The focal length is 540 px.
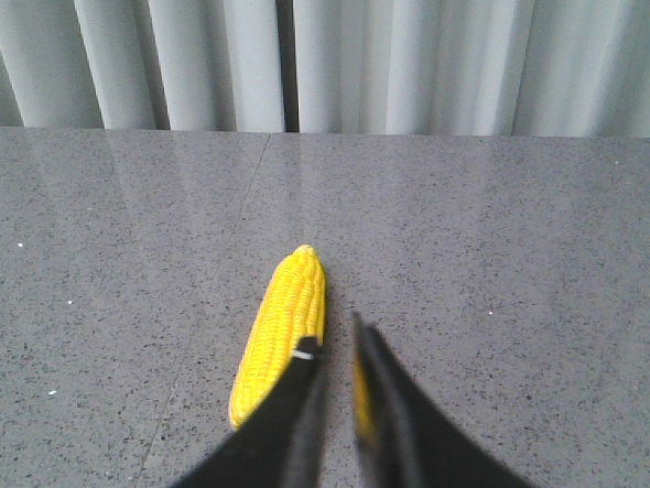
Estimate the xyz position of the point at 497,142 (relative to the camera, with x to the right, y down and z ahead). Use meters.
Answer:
(0.218, -0.128, 0.683)

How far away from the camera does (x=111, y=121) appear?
2.383 feet

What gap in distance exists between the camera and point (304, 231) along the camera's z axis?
524 mm

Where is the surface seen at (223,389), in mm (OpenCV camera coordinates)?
(-69, 98, 372)

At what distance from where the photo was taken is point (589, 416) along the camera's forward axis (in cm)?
35.0

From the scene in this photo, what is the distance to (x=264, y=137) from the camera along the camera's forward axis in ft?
2.31

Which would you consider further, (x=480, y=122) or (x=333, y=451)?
(x=480, y=122)

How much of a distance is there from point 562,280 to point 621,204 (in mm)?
160

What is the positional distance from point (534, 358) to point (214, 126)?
528mm

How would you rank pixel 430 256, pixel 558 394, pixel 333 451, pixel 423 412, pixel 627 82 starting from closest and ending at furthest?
pixel 423 412 < pixel 333 451 < pixel 558 394 < pixel 430 256 < pixel 627 82

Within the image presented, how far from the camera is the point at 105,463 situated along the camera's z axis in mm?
329

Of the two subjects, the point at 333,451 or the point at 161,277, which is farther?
the point at 161,277

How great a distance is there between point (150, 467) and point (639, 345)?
34.3 centimetres

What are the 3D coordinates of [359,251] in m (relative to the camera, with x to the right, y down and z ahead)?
(0.032, 0.007, 0.496)

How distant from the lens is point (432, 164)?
2.089 ft

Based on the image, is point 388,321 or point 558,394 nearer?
point 558,394

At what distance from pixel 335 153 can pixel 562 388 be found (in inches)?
15.28

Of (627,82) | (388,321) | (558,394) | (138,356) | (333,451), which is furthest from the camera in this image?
(627,82)

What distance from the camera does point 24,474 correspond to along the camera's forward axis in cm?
32.3

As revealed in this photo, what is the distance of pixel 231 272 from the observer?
47.4 centimetres

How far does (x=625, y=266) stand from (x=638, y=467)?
20.5cm

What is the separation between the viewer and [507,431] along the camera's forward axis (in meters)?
0.34

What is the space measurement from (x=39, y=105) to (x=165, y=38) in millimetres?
205
